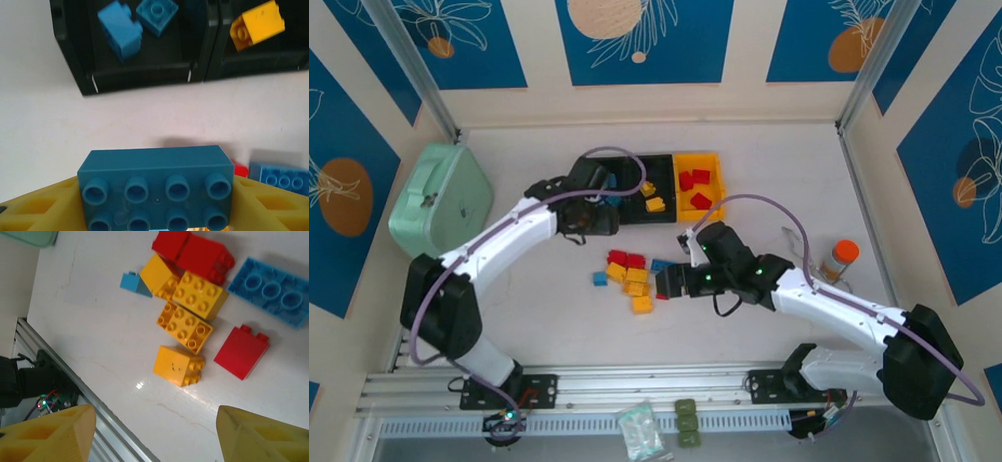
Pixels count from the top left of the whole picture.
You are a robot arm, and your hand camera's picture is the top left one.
What's the distance between the point at x=154, y=8 and the black bin located at x=140, y=79 in inches?

3.1in.

What's the distance between the point at x=240, y=107 and the point at x=243, y=184 in inches?

6.5in.

What's the distance between the point at x=234, y=30 and the point at x=267, y=27 in inches?

1.3in.

What's the distance between the point at x=111, y=217 and the point at x=276, y=184 in inches?

8.2in.

